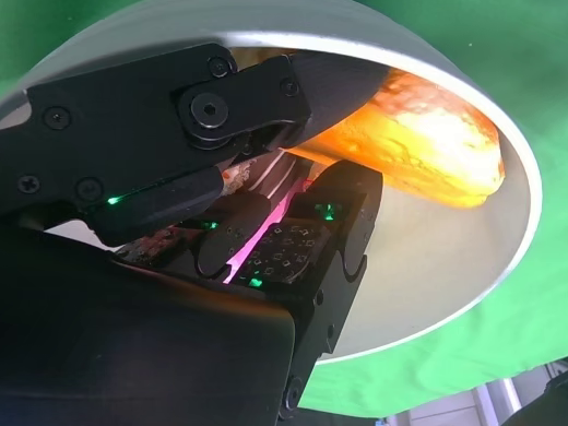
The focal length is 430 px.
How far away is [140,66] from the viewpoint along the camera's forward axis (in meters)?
0.074

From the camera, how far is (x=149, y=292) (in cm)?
6.8

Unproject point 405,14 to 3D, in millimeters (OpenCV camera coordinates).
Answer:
(51, -83, 175)

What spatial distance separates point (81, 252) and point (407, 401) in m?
0.622

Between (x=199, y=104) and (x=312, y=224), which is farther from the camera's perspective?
(x=312, y=224)

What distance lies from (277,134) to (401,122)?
0.065m

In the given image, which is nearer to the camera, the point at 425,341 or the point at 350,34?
the point at 350,34

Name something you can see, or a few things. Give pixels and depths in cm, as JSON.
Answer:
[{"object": "bread", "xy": [427, 140], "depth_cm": 13.8}]

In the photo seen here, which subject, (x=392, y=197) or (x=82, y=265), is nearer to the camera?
(x=82, y=265)

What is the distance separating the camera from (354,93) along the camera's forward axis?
98 millimetres

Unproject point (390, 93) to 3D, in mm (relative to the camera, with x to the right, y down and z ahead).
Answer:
(34, -39, 135)

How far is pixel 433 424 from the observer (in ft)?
6.526

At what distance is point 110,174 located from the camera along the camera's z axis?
0.071 meters

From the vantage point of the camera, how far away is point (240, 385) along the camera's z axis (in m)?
0.074

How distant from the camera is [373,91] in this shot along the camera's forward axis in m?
0.104

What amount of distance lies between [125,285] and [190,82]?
3.7 centimetres

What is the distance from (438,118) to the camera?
134 millimetres
